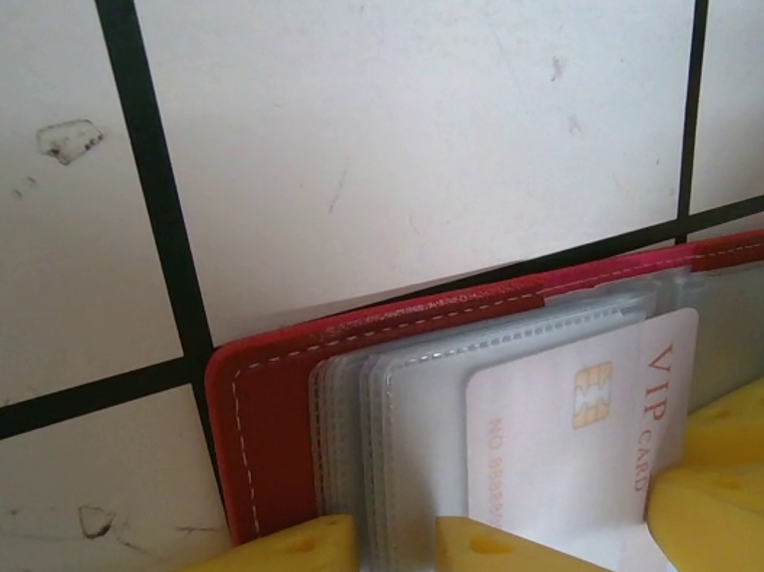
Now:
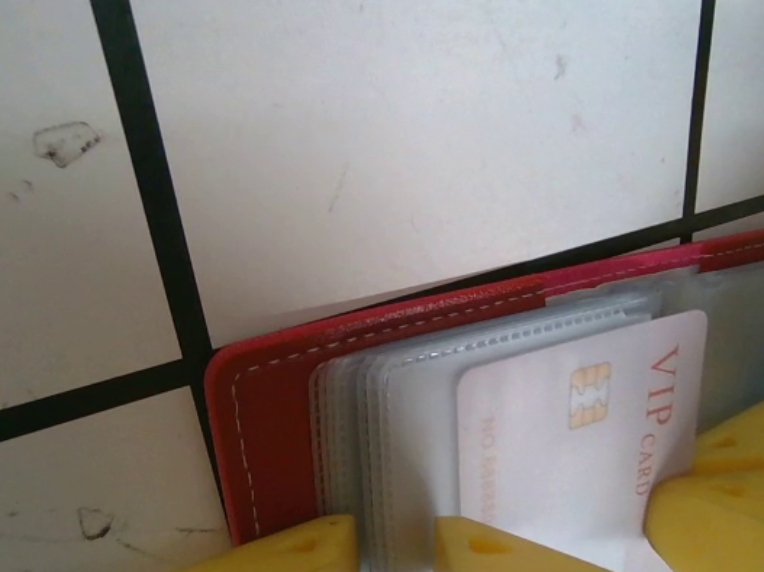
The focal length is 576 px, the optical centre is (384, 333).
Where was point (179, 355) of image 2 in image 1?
[180, 353]
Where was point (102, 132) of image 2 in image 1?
[105, 130]
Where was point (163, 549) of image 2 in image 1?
[163, 548]
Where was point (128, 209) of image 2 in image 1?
[131, 206]
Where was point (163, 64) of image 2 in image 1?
[166, 63]
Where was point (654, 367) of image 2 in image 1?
[651, 364]
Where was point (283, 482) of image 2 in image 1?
[283, 481]
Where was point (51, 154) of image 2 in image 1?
[55, 151]
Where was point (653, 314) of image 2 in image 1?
[648, 314]
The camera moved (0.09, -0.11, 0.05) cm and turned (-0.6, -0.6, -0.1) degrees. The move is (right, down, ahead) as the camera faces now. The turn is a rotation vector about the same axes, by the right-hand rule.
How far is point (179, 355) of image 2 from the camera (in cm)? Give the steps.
In image 1: (180, 353)
Lens distortion: small
Without the rotation = (180, 353) rotated by (0.6, 0.6, 0.1) degrees = (187, 347)
Disparity in x = 187 − 179 = 8 px, too small to triangulate
Depth by eye ≈ 7.5 cm
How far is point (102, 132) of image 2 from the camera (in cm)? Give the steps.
In image 1: (105, 130)
Lens distortion: small
Without the rotation = (105, 130) rotated by (0.6, 0.6, 0.1) degrees = (112, 124)
Disparity in x = 112 − 102 = 10 px
Pixels from centre = 112 − 384 = -272 px
Depth = (focal length × move right − pixels from centre × move ahead) / disparity = (576 × 0.09 − (-272) × 0.05) / 10 = (51.84 − (-13.6)) / 10 = 65.44 / 10 = 6.5 cm
